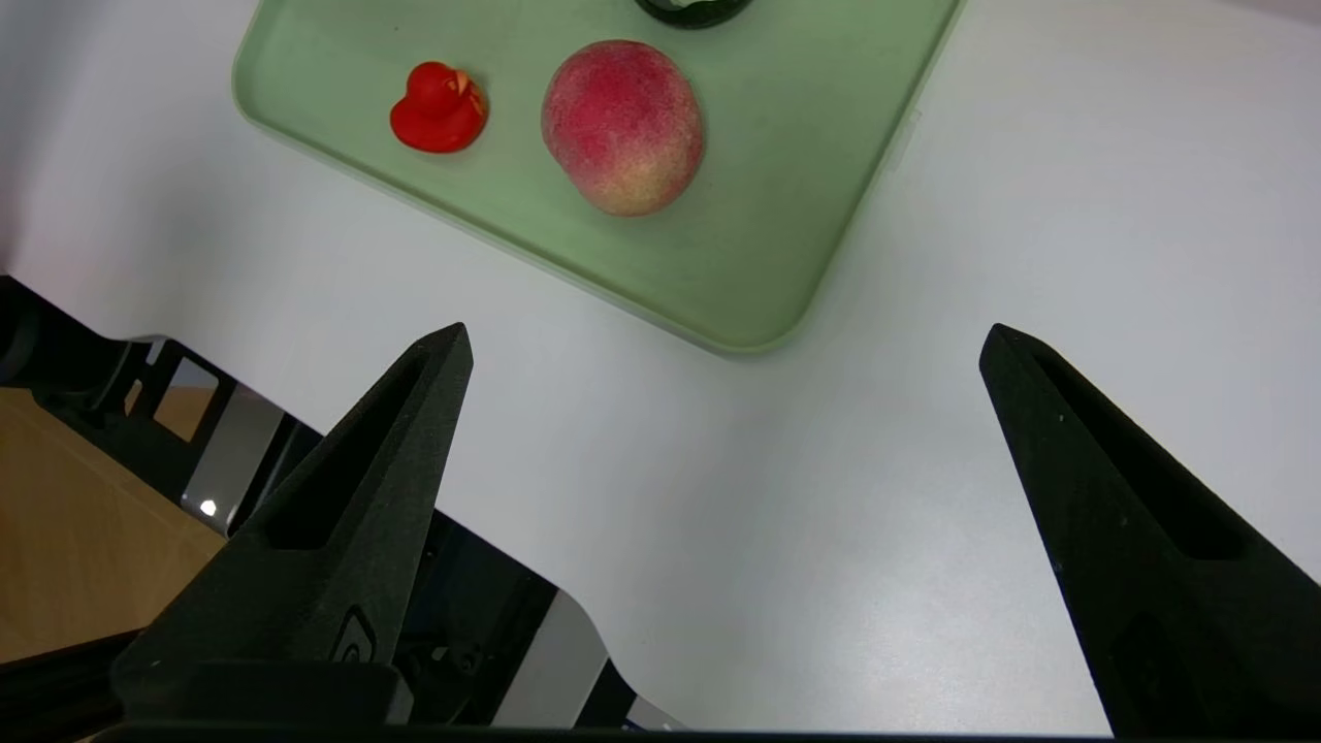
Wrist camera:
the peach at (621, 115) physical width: 0.07 m
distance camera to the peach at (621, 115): 0.27 m
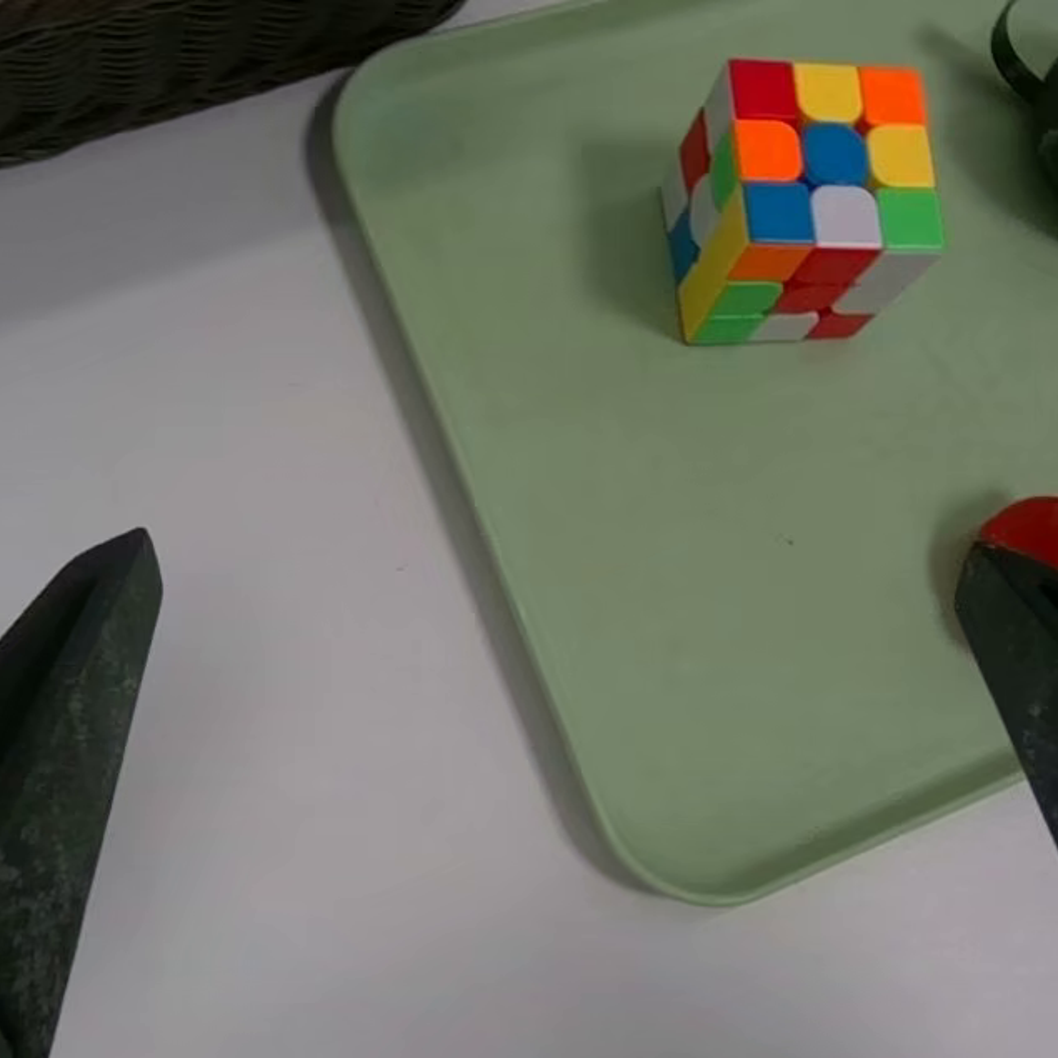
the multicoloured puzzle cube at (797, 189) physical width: 0.08 m
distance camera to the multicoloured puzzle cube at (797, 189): 0.28 m
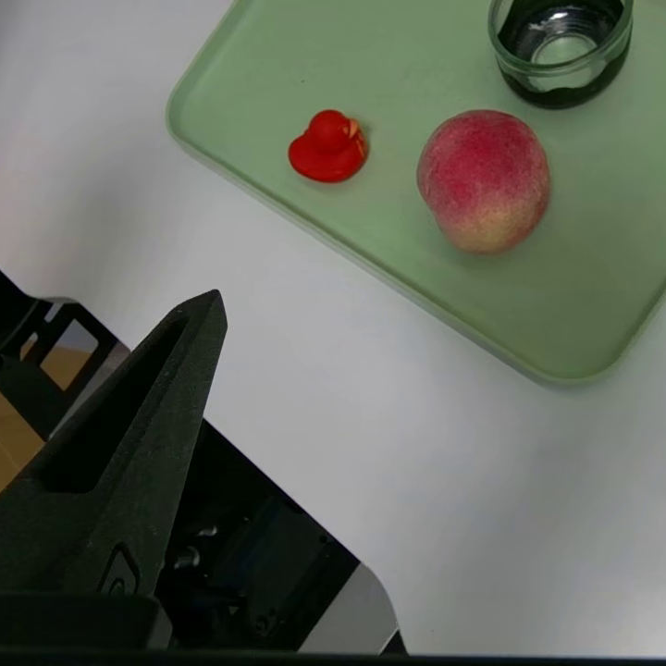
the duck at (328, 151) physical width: 0.04 m
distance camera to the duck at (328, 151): 0.38 m
